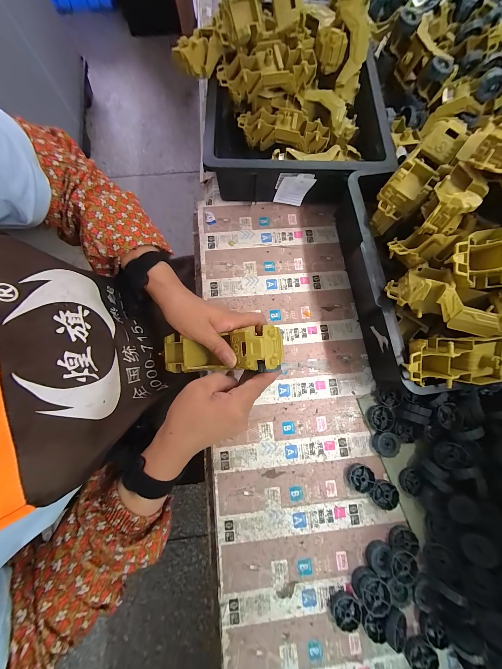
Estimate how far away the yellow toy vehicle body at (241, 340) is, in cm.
31.0
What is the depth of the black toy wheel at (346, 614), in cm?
31.4
